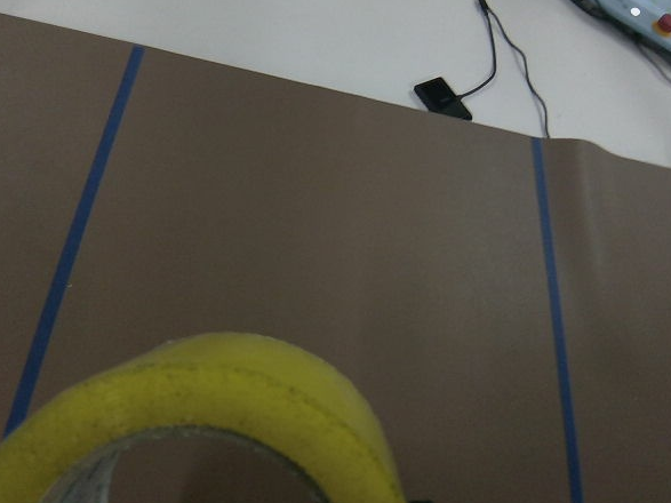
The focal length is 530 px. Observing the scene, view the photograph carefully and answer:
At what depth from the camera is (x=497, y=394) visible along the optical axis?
0.391 meters

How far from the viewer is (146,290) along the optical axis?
1.257 ft

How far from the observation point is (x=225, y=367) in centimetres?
10.0

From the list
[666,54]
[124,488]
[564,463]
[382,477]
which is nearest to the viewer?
[382,477]

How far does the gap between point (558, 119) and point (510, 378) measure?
427mm

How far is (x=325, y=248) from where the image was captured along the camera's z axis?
1.349ft

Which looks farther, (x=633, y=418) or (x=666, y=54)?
(x=666, y=54)

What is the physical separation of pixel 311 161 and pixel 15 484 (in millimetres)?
359

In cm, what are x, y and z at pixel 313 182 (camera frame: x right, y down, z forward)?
(-1.8, -5.6, 42.9)

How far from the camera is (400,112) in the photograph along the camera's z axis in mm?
463

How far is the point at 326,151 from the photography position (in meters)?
0.440

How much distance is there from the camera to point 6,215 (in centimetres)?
38.8

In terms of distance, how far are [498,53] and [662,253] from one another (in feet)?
1.340

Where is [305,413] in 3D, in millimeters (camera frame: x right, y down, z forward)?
(-6, 30, 100)

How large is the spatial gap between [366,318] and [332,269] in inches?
1.79

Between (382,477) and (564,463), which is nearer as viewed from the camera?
(382,477)

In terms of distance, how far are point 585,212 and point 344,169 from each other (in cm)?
21.0

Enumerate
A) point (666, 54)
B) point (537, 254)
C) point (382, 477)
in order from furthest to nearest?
point (666, 54)
point (537, 254)
point (382, 477)

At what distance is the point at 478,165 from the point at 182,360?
15.58 inches

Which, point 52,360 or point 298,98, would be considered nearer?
point 52,360

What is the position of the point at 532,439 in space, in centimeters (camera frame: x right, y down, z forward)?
(14.2, 13.6, 38.4)

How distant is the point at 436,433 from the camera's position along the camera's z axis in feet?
1.235

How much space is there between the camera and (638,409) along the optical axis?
15.80 inches
